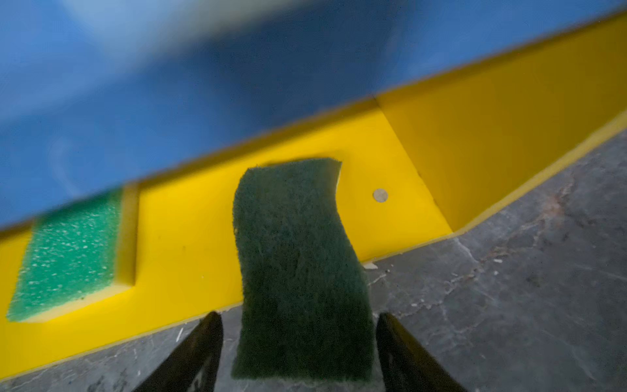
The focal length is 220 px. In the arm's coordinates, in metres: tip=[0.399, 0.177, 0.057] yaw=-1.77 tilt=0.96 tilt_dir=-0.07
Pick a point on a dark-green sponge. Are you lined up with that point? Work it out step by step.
Dark-green sponge: at (308, 330)
Where the gripper would land, going straight down: (302, 321)
Error right in the picture ≈ 0.003 m
Error up in the picture ≈ -0.004 m
Picture right, in the arm's axes = (cos(yaw), sin(yaw)) = (cos(-1.77), sin(-1.77)) = (-0.198, -0.980)
Picture up, in the arm's axes = (-sin(yaw), cos(yaw)) = (0.980, -0.198)
Move = error right × picture right + error up × picture up = 0.003 × (-0.198, -0.980) + (-0.004) × (0.980, -0.198) = (-0.005, -0.002) m
Target = tip + move = (0.399, 0.177) + (-0.005, -0.002) = (0.394, 0.175) m
Distance to move = √((-0.005)² + (-0.002)²) = 0.005 m
Lined up (within 0.02 m)? 0.005 < 0.02, so yes
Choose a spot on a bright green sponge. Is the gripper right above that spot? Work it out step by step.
Bright green sponge: at (77, 268)
Where the gripper would land, going straight down: (302, 321)
Error right in the picture ≈ -0.148 m
Error up in the picture ≈ 0.029 m
Picture right, in the arm's axes = (cos(yaw), sin(yaw)) = (cos(-1.77), sin(-1.77)) = (-0.198, -0.980)
Picture up, in the arm's axes = (-sin(yaw), cos(yaw)) = (0.980, -0.198)
Move = error right × picture right + error up × picture up = -0.148 × (-0.198, -0.980) + 0.029 × (0.980, -0.198) = (0.058, 0.139) m
Target = tip + move = (0.399, 0.177) + (0.058, 0.139) = (0.457, 0.316) m
Distance to move = √(0.058² + 0.139²) = 0.151 m
Lined up (within 0.02 m)? 0.151 ≥ 0.02, so no
